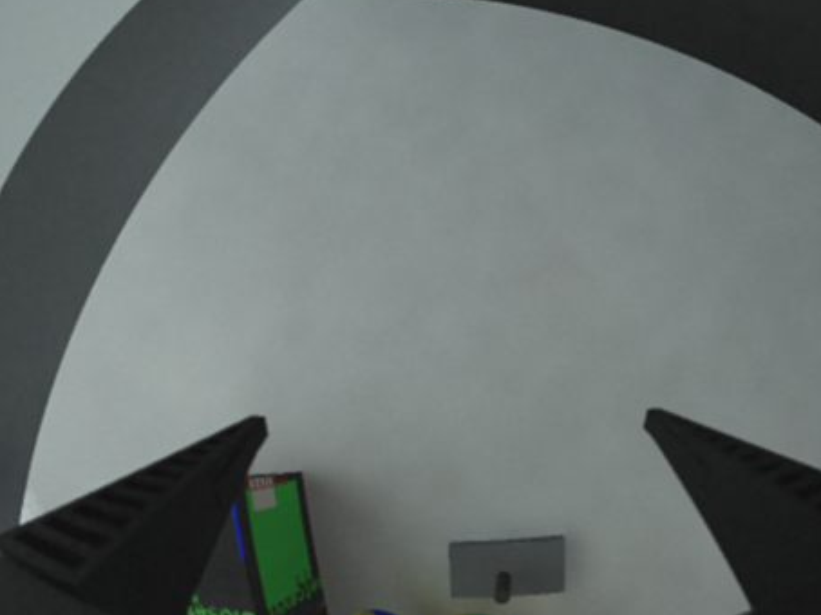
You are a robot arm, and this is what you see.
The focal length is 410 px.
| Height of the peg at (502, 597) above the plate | 30 millimeters |
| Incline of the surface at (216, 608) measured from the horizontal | 0 degrees |
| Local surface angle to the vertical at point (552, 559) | 90 degrees |
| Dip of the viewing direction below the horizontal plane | 69 degrees |
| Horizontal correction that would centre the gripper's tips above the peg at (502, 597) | 87 millimeters |
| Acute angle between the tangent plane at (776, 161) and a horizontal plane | 0 degrees |
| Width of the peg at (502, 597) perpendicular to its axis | 8 millimeters |
